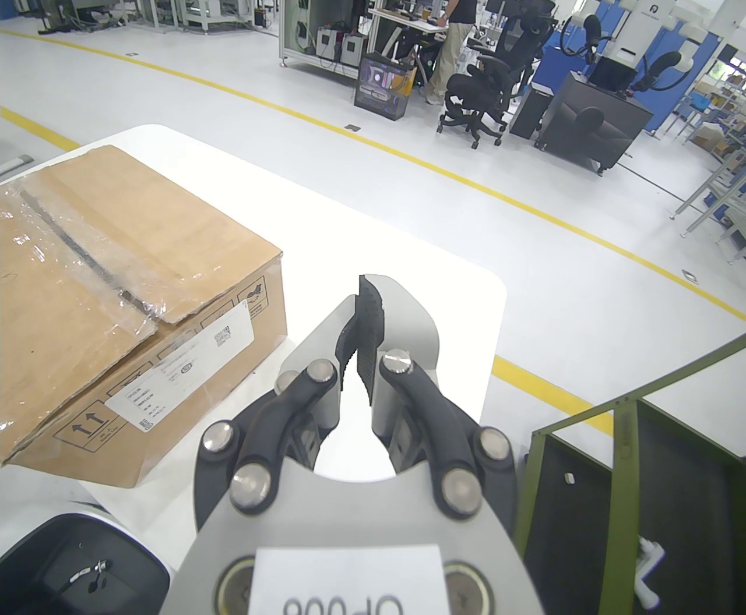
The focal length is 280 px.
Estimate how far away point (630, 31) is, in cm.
185.3
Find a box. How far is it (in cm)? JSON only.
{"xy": [141, 259], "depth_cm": 21.4}
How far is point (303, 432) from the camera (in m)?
0.080
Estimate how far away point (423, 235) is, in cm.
150.5
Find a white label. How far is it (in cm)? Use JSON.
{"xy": [151, 396], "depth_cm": 21.6}
